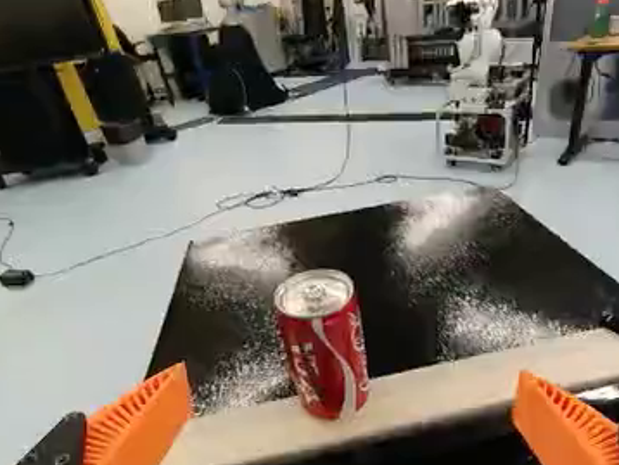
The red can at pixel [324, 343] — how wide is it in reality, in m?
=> The red can at pixel [324, 343]: about 0.05 meters.
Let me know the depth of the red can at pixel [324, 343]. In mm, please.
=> Roughly 271 millimeters.
